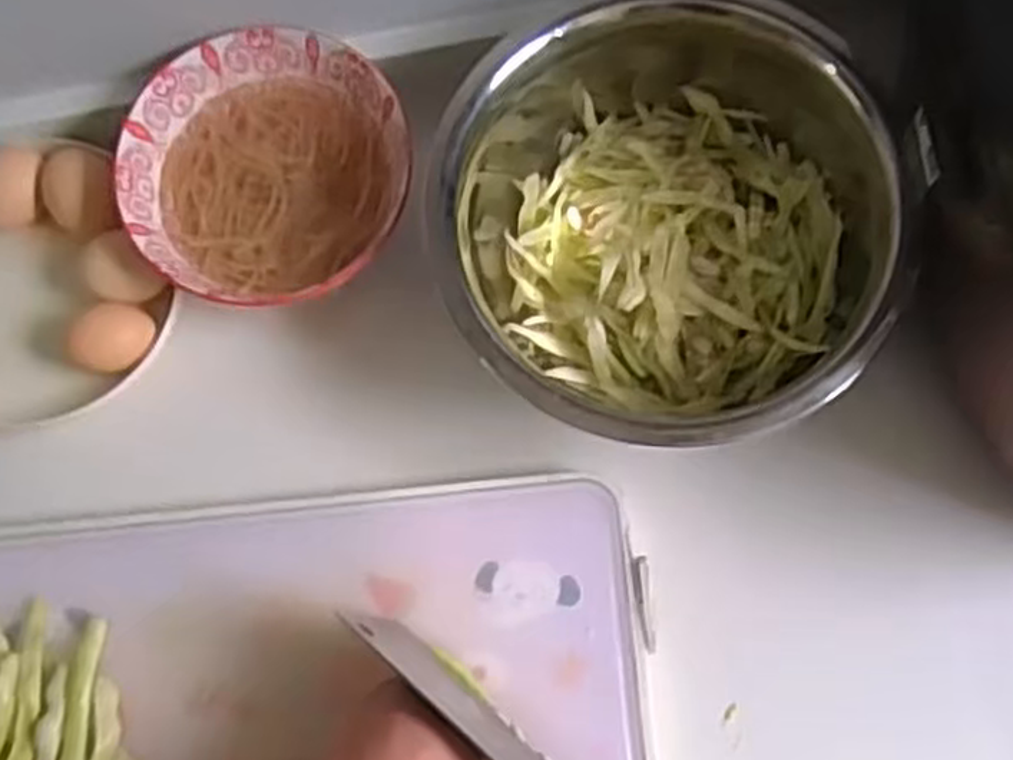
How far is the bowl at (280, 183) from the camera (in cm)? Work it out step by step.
Endpoints: (112, 168), (411, 168)
True size ~ 17.8 cm
Size in the image = 411 - 112 = 299 px
Focal length ~ 1010 px
Distance = focal length * true size / size in the image = 1010 * 17.8 / 299 = 60.1 cm
